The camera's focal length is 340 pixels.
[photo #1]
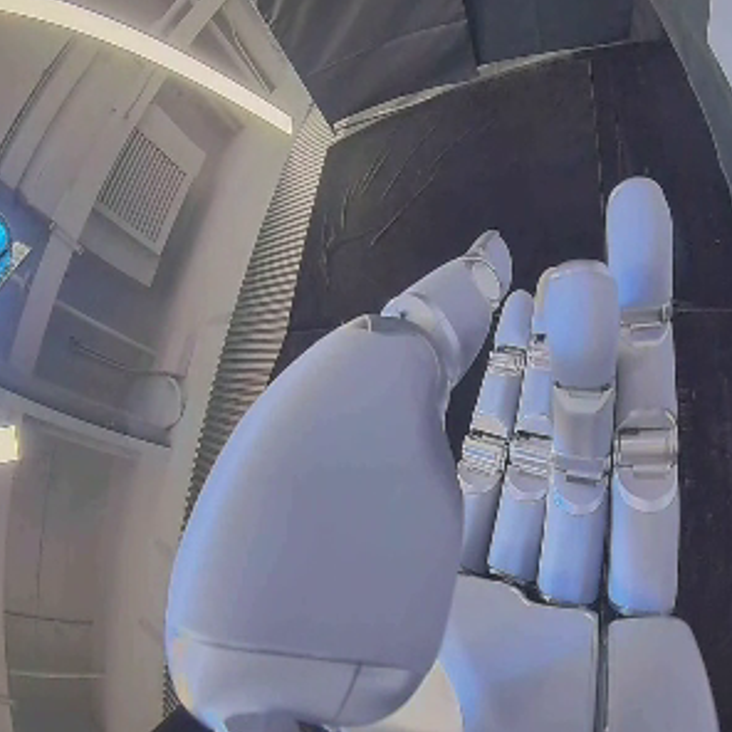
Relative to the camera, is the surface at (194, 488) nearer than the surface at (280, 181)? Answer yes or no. yes
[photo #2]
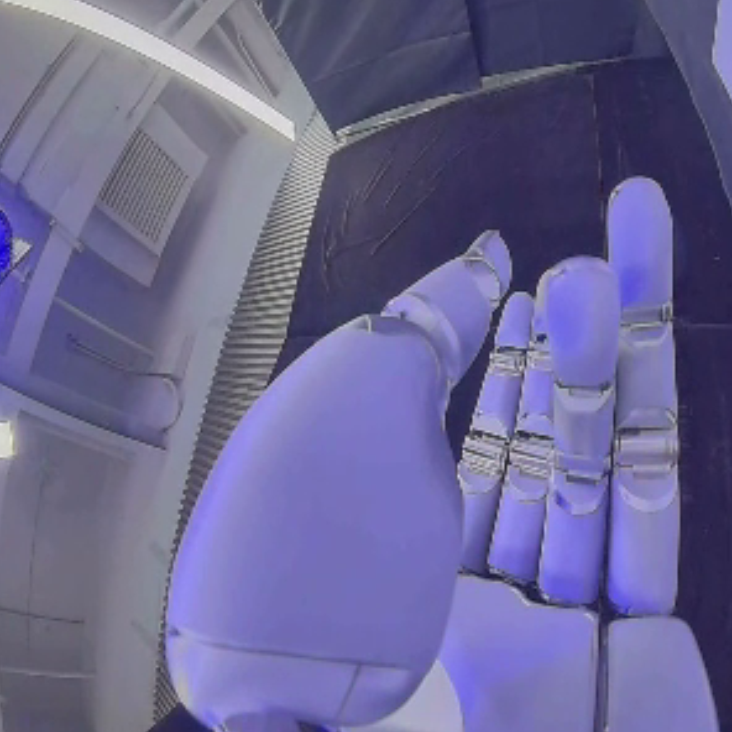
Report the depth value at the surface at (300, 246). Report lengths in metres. approx. 1.28 metres
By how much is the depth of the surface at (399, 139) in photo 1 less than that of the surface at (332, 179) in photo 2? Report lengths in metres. 0.19 metres
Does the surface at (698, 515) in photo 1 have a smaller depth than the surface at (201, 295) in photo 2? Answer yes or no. yes
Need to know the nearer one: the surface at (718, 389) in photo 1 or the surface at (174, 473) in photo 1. the surface at (718, 389) in photo 1
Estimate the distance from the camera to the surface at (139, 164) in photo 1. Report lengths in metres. approx. 1.48 metres
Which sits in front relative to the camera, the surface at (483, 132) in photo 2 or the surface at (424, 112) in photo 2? the surface at (483, 132) in photo 2
